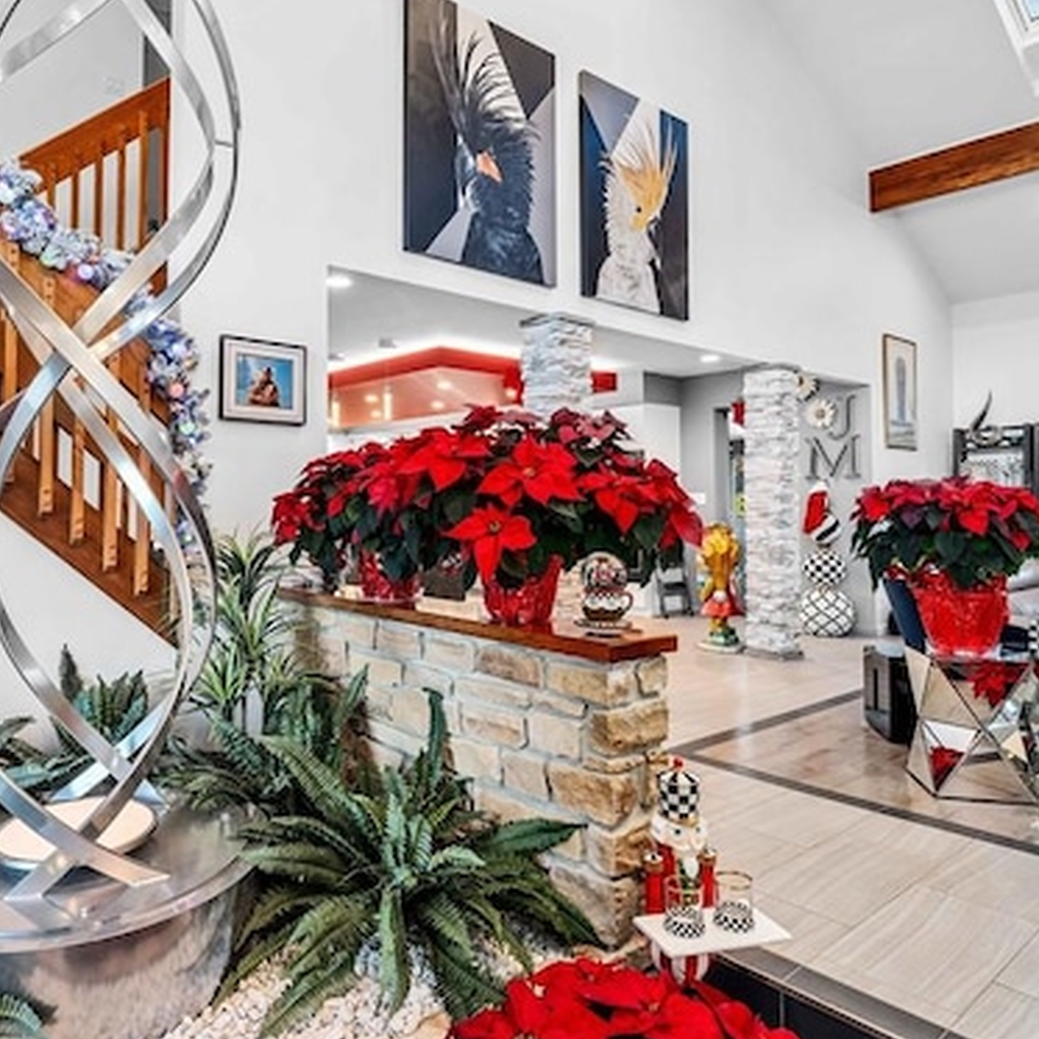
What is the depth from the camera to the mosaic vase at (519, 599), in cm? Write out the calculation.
Opposite edges: (481, 586), (559, 586)
Real size across the view ≈ 19.9 cm
Size in the image = 559 - 481 = 78 px
Focal length ≈ 800 px
Distance = focal length · real size / size in the image = 800 · 19.9 / 78 = 204.1 cm
